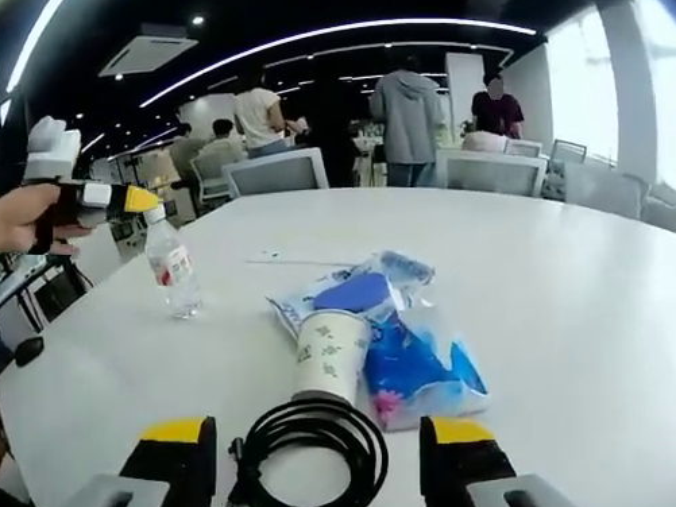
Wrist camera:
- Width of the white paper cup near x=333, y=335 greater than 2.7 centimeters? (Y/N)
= Y
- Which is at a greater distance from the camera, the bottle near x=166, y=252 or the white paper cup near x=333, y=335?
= bottle
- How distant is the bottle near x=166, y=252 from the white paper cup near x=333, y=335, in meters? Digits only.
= 0.270
